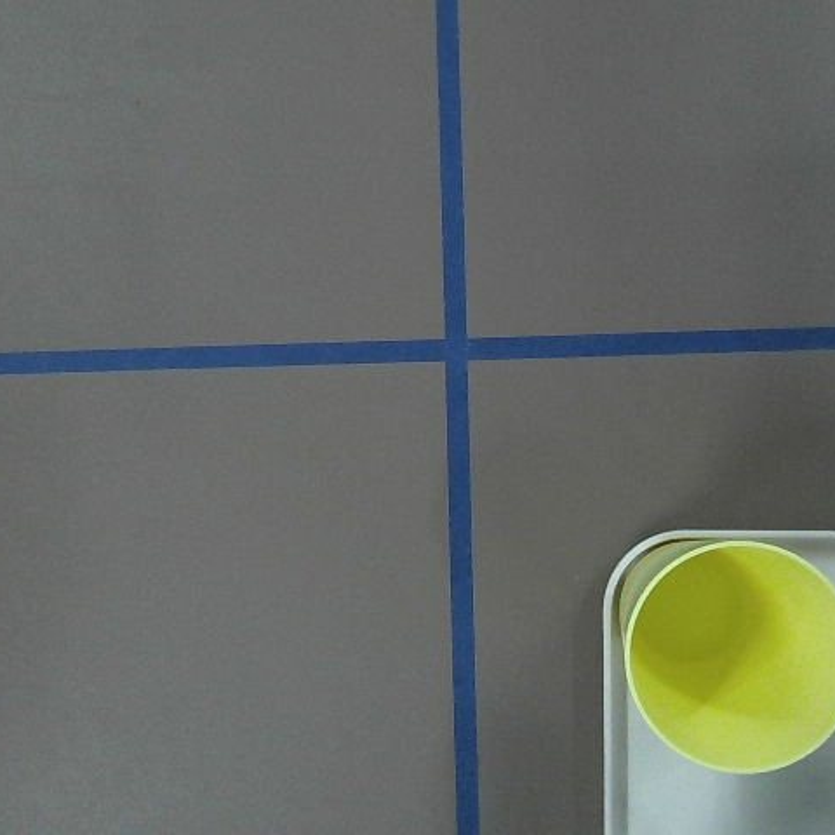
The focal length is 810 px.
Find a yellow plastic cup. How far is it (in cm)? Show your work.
Position in the image: (745, 654)
Edges: (741, 541), (741, 773)
Apparent size = 773 − 541 = 232 px
True size ≈ 8.7 cm
Depth = focal length × true size / apparent size = 810 × 8.7 / 232 = 30.4 cm
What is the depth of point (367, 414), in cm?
36.2
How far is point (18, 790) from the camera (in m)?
0.368
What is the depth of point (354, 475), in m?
0.362
